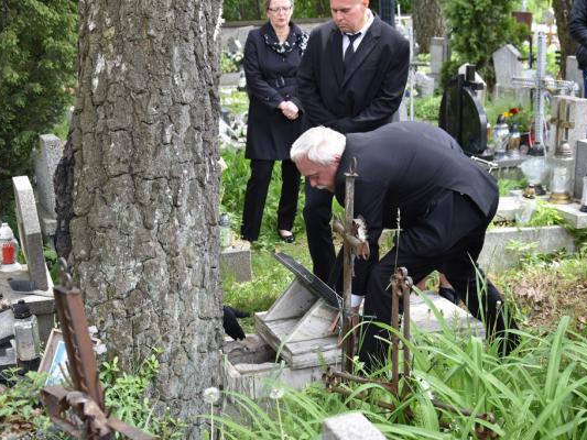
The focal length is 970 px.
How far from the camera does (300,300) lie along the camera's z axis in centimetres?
454

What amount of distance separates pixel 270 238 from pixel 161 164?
152 inches

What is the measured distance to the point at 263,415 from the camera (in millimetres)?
2869

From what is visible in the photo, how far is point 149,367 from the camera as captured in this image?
11.0 ft

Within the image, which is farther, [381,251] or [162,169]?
[381,251]

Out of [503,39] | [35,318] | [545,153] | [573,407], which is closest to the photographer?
[573,407]

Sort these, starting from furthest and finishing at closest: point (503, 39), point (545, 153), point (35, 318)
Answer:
point (503, 39)
point (545, 153)
point (35, 318)

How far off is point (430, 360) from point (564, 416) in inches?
21.6

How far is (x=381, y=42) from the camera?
5623 mm

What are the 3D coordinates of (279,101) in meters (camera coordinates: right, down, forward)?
(-0.10, -0.82, 6.71)

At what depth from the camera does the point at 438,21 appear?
18044mm

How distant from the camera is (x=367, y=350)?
3.88 meters

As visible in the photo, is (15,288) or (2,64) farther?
(2,64)

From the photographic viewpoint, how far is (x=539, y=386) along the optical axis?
3.15 meters

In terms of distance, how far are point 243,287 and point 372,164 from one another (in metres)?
2.27

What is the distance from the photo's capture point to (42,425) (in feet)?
9.95

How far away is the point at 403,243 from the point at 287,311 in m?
0.75

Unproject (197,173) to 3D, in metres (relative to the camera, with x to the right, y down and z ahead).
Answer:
(-0.33, -0.16, 3.35)

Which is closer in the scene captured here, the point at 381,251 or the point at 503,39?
the point at 381,251

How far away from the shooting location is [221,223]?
6221 millimetres

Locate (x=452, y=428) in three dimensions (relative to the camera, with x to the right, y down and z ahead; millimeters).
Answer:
(477, 627, 2894)

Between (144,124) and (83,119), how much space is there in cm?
25

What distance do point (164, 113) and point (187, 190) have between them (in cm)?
28
